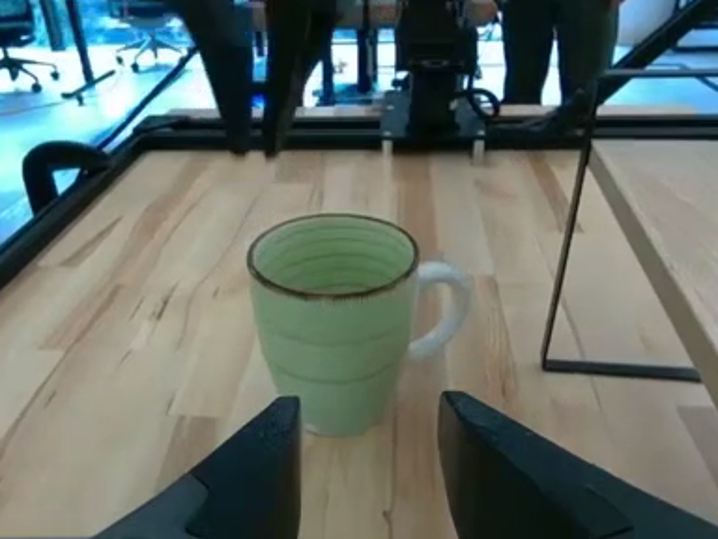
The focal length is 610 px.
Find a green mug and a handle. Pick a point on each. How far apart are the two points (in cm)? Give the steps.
Green mug: pixel (339, 274), depth ≈ 35.6 cm
Handle: pixel (436, 274), depth ≈ 34.6 cm
Gap across the image ≈ 5.5 cm
Depth gap = 35.6 - 34.6 = 1.0 cm
Straight-line distance = √(gap across the image² + depth gap²) = √(5.5² + 1.0²) = 5.6 cm
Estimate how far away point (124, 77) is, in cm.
456.8
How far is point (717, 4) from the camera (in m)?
0.627
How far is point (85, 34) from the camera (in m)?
4.617
